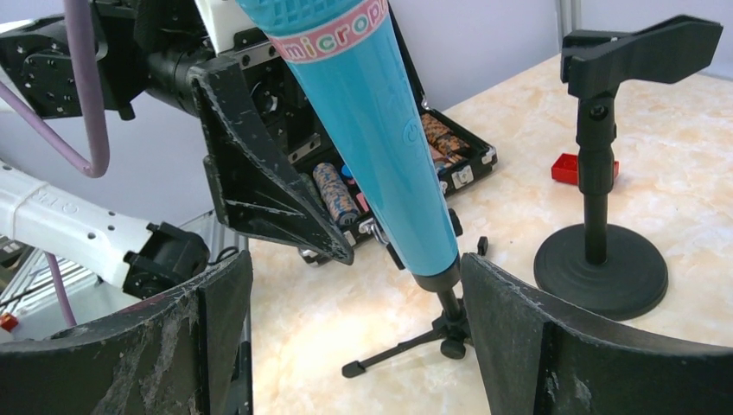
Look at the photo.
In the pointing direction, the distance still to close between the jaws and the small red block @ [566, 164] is 10.0 inches.
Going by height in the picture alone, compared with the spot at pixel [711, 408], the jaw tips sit higher.
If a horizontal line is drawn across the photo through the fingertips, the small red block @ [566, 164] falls above it.
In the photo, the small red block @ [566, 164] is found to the right of the gripper.
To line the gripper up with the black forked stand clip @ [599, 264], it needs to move 8.7 inches to the right.
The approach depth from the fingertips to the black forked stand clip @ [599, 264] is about 4.1 inches.
